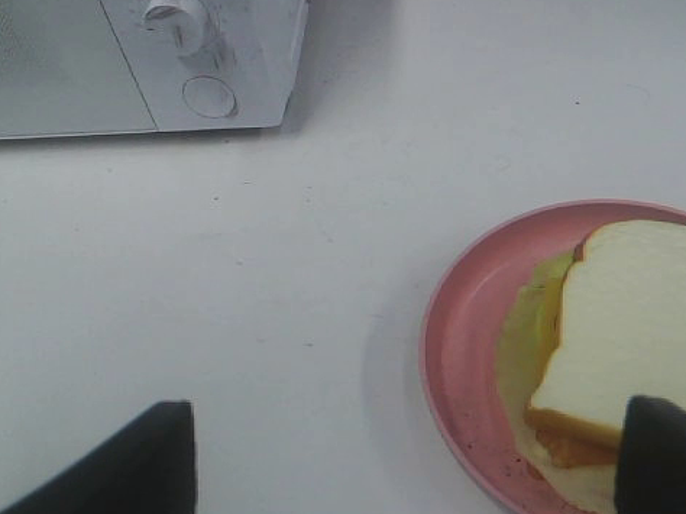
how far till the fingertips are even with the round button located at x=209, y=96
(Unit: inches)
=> approx. 16.3 inches
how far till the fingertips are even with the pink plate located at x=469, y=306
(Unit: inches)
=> approx. 11.0 inches
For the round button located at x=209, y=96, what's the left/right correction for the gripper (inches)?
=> left by 5.1 inches
